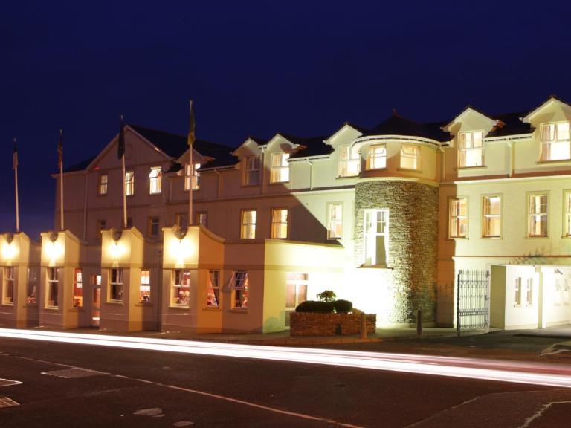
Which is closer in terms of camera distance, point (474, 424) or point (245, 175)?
point (474, 424)

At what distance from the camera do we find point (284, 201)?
125ft

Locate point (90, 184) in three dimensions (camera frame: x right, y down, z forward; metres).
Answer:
(-12.21, -1.84, 47.88)

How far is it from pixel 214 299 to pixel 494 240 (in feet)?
40.1

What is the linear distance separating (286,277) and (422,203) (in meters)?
6.74

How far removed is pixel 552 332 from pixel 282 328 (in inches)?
432

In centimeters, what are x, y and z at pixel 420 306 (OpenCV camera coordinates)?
(580, 398, 3217)

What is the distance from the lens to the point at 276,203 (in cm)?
3828

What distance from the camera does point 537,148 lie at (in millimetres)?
30575

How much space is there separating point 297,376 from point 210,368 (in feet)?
9.32

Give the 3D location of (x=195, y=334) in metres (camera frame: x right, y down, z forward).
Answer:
(-3.72, 4.99, 31.35)

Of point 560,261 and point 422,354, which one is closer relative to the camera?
point 422,354

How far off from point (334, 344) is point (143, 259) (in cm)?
1259

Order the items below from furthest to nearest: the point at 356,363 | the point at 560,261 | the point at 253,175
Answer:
the point at 253,175 > the point at 560,261 > the point at 356,363

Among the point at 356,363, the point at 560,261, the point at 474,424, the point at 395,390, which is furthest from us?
the point at 560,261

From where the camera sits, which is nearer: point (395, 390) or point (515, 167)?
point (395, 390)

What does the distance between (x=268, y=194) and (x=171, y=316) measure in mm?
8839

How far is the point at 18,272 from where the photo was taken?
4243cm

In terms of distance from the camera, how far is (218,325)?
3181 cm

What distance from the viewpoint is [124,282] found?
116 feet

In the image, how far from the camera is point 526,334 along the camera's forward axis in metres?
29.1

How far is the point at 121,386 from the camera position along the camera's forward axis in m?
16.1

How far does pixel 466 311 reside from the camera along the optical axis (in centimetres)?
3005
